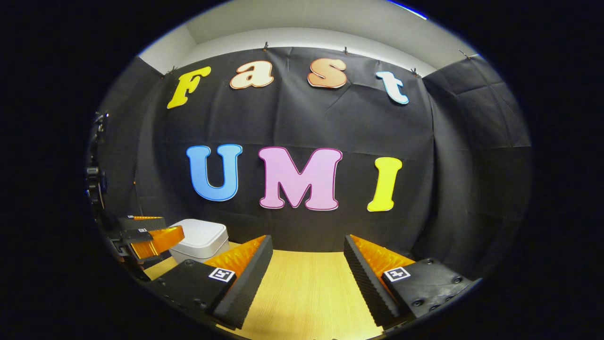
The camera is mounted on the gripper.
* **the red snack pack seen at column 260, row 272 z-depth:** Not in frame.
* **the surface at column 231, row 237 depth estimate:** 71.2 centimetres.
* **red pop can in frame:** No.
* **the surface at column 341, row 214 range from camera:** 65.8 centimetres.
